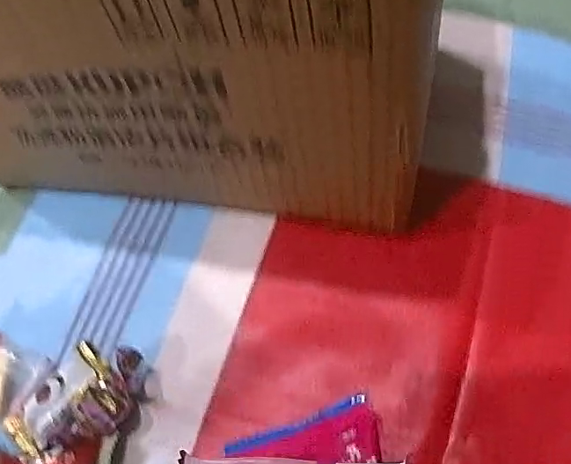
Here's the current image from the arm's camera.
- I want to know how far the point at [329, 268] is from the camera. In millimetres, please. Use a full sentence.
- In camera coordinates, the point at [329, 268] has a depth of 239 mm.
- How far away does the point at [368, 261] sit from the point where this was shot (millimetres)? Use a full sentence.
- From where the picture was taken, the point at [368, 261] is about 239 mm away.
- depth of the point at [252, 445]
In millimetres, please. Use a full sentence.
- In this image, the depth of the point at [252, 445] is roughly 192 mm.
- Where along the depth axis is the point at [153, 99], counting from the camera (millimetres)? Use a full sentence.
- From where the picture was taken, the point at [153, 99] is about 195 mm away.
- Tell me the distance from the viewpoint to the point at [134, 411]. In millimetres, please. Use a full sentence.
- The camera depth at the point at [134, 411] is 216 mm.
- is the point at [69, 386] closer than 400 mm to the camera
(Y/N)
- Y
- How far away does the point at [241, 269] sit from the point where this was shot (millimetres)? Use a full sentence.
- Judging by eye, the point at [241, 269] is 245 mm from the camera.
